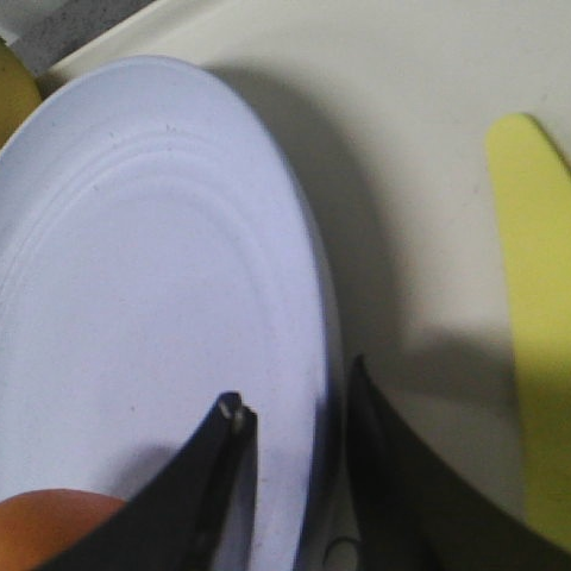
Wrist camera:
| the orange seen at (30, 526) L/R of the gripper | left |
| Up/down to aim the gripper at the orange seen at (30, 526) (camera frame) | down |
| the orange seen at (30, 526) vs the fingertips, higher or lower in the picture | lower |
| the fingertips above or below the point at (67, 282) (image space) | below |
